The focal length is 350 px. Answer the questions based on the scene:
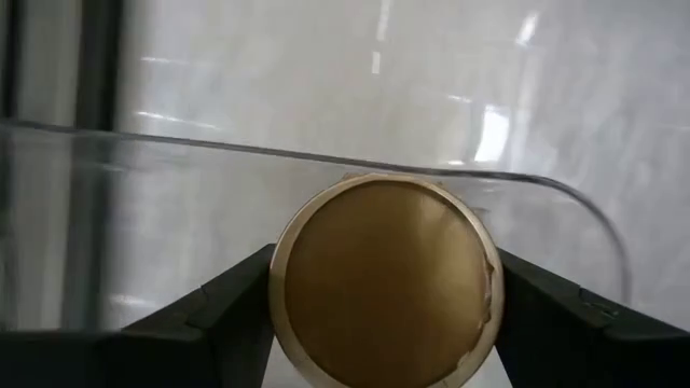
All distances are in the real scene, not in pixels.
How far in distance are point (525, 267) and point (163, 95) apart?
22.7 centimetres

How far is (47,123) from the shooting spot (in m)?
0.221

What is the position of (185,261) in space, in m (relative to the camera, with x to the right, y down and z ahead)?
(-0.107, 0.042, 0.229)

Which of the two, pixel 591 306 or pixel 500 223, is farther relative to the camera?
pixel 500 223

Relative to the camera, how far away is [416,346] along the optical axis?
86 mm

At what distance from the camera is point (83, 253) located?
0.746 ft

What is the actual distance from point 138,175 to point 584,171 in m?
0.275

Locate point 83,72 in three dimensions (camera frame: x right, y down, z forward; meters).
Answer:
(-0.164, -0.077, 0.214)

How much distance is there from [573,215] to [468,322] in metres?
0.153

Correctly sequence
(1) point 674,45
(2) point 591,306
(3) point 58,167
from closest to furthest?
1. (2) point 591,306
2. (1) point 674,45
3. (3) point 58,167

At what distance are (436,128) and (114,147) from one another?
20.6 centimetres

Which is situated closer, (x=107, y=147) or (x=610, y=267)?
(x=610, y=267)

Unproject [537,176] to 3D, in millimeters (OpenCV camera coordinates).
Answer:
(109, -12, 201)

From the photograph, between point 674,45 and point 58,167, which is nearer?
point 674,45

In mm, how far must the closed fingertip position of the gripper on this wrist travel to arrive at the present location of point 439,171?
112

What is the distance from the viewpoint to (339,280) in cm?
8.8

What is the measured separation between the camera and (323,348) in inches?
3.39

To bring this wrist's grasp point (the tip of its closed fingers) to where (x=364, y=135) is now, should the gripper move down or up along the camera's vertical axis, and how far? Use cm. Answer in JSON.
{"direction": "up", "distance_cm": 5.6}

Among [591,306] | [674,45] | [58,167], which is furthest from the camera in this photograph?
[58,167]

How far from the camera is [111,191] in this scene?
22.9 centimetres

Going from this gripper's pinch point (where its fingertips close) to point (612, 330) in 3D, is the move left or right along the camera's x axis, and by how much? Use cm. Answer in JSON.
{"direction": "right", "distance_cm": 3.4}

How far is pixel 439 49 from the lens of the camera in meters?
0.201

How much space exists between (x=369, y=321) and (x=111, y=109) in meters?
0.226

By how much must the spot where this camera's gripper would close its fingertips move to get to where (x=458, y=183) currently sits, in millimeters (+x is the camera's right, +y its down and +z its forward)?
(55, -27, 95)

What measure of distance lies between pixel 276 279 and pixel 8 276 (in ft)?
0.811

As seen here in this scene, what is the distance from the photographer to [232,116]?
8.59 inches

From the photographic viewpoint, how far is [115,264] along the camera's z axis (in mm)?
235
